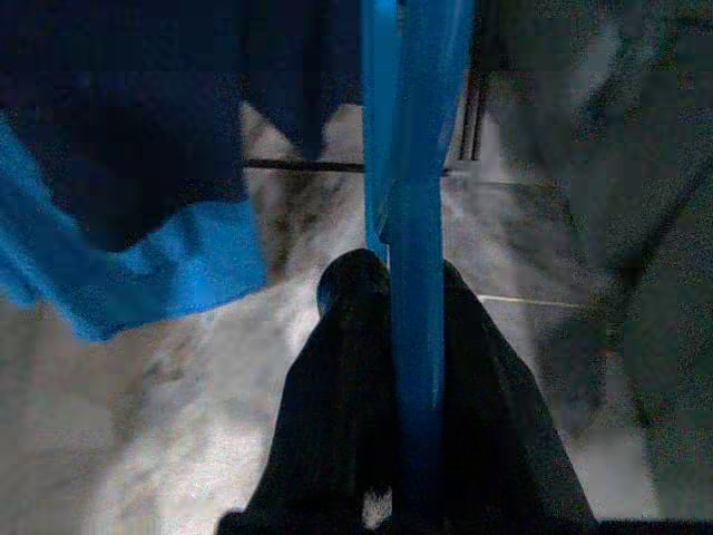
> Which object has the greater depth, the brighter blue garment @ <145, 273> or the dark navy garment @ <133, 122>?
brighter blue garment
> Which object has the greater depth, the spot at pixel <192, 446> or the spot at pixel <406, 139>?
spot at pixel <192, 446>
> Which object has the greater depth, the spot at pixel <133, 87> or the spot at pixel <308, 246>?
spot at pixel <308, 246>
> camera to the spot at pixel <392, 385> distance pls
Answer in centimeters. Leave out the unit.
6.1
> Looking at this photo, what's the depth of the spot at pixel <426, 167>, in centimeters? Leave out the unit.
5.7
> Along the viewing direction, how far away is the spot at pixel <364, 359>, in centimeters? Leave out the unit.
6.2
